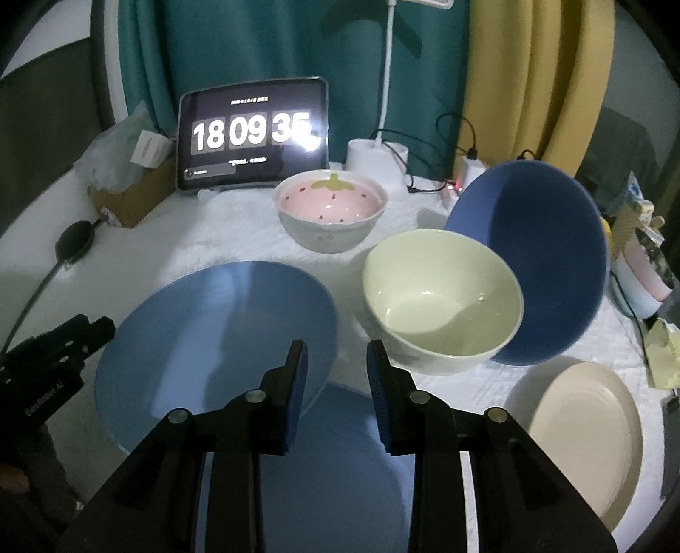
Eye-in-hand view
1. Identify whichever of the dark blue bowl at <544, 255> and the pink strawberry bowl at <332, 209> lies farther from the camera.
the pink strawberry bowl
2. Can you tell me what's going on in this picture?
An open black gripper hovers over a white-covered table with several bowls and plates, a screen showing a digital clock, and teal and yellow curtains behind.
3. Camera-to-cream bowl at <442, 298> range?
around 22.7 cm
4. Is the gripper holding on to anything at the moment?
Nothing, it's empty.
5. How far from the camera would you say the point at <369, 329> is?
around 21.7 cm
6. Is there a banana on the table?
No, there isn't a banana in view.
